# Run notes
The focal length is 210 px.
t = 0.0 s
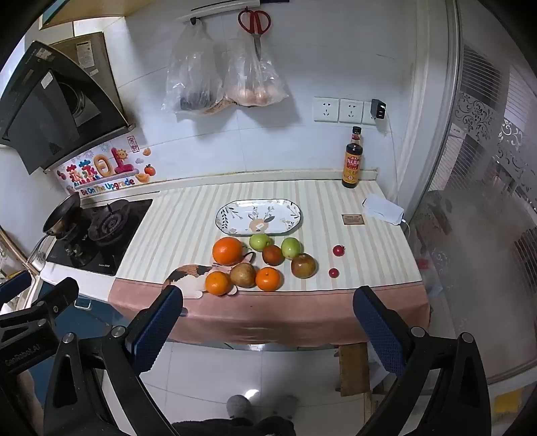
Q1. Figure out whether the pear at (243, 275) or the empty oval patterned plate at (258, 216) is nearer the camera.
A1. the pear

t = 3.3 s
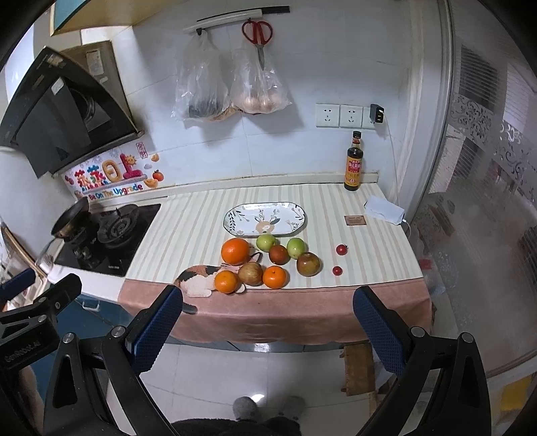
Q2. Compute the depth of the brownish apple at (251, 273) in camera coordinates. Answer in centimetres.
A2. 53 centimeters

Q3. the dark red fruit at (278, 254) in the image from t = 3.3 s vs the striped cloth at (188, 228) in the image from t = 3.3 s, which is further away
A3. the striped cloth

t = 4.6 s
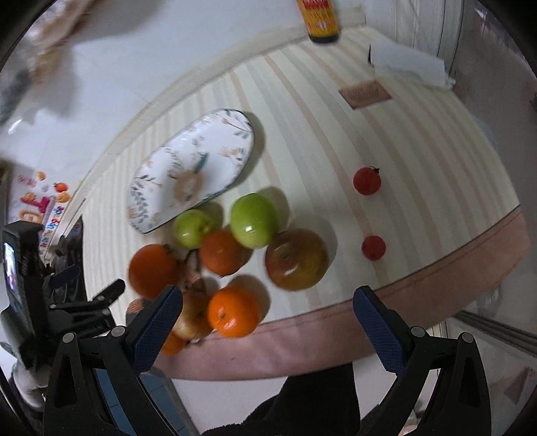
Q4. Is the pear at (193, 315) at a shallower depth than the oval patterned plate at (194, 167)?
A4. yes

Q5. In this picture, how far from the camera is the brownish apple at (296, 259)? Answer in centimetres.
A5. 19 centimeters

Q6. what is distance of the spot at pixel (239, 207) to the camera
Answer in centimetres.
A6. 22 centimeters

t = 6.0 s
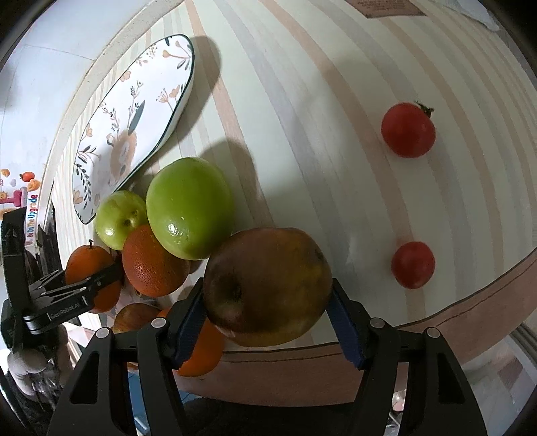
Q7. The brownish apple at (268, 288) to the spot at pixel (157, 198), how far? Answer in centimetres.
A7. 7 centimeters

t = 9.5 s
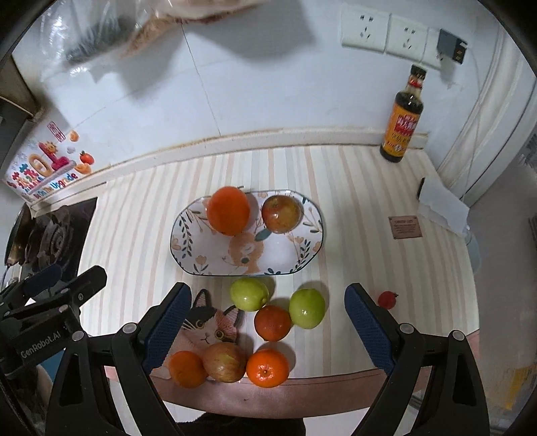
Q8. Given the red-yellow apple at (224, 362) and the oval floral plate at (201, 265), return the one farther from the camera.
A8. the oval floral plate

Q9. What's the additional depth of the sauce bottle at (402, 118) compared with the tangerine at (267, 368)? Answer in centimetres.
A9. 7 centimeters

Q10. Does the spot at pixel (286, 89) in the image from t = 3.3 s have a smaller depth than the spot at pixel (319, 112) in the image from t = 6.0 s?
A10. no

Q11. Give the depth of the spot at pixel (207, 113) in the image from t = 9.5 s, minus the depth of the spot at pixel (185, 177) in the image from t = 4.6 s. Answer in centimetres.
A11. 8 centimeters

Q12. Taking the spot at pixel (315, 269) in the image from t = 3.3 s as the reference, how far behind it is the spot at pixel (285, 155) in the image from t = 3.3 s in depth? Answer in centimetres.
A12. 25 centimeters

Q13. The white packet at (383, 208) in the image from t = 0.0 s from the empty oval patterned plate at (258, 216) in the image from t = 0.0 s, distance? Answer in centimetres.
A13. 45 centimeters

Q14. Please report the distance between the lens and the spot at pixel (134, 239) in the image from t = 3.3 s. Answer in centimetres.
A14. 75 centimeters

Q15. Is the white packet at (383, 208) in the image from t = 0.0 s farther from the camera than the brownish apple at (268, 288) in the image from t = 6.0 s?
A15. yes

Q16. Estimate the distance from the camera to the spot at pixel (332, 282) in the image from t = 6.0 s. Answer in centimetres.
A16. 10 centimeters

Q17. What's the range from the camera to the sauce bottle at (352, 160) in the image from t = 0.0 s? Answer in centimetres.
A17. 69 centimeters

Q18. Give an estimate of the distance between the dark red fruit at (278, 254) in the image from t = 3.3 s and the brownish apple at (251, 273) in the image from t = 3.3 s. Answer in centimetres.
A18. 10 centimeters

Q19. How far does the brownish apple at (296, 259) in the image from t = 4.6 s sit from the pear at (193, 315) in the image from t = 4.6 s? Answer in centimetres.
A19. 14 centimeters

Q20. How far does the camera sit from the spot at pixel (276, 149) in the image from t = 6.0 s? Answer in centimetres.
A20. 13 centimeters

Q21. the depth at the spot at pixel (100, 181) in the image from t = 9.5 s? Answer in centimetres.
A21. 52 centimeters

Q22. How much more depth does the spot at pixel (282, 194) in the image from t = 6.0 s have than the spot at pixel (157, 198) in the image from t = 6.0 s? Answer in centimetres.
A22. 4 centimeters

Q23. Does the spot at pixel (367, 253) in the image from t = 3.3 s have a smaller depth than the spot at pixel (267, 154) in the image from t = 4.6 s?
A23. no

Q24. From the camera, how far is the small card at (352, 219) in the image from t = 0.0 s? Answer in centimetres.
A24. 67 centimeters

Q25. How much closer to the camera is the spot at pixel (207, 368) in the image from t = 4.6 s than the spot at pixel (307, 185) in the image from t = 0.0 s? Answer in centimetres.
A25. 56 centimeters

